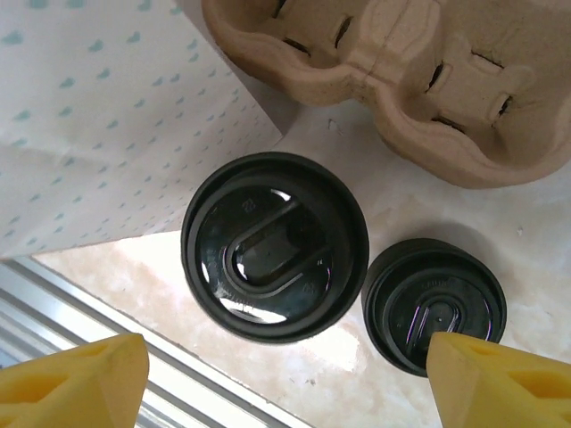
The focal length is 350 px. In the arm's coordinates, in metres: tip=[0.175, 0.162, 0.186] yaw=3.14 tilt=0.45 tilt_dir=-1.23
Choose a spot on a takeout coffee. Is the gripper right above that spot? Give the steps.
Takeout coffee: at (275, 259)
Spot straight below the gripper: (309, 295)
Gap right in the picture ≈ -0.015 m
Gap up in the picture ≈ 0.016 m
Picture right, in the arm's axes = (cos(yaw), sin(yaw)) = (cos(3.14), sin(3.14)) = (-1.000, 0.002)
Picture up, in the arm's axes = (-sin(yaw), cos(yaw)) = (-0.002, -1.000)
Move = gap right * picture right + gap up * picture up = -0.015 * (-1.000, 0.002) + 0.016 * (-0.002, -1.000) = (0.015, -0.016) m
New position = tip + move = (0.175, 0.162) + (0.015, -0.016) = (0.190, 0.146) m
Length of the move = sqrt(0.015^2 + (-0.016)^2) = 0.022 m
Lined up (within 0.02 m)? 0.022 >= 0.02, so no
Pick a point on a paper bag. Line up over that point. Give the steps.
Paper bag: at (89, 134)
Spot straight below the gripper: (309, 295)
Gap right in the picture ≈ -0.060 m
Gap up in the picture ≈ 0.061 m
Picture right, in the arm's axes = (cos(yaw), sin(yaw)) = (cos(3.14), sin(3.14)) = (-1.000, 0.002)
Picture up, in the arm's axes = (-sin(yaw), cos(yaw)) = (-0.002, -1.000)
Move = gap right * picture right + gap up * picture up = -0.060 * (-1.000, 0.002) + 0.061 * (-0.002, -1.000) = (0.060, -0.061) m
New position = tip + move = (0.175, 0.162) + (0.060, -0.061) = (0.235, 0.101) m
Length of the move = sqrt(0.060^2 + (-0.061)^2) = 0.086 m
Lined up already (within 0.02 m)? 0.086 >= 0.02, so no
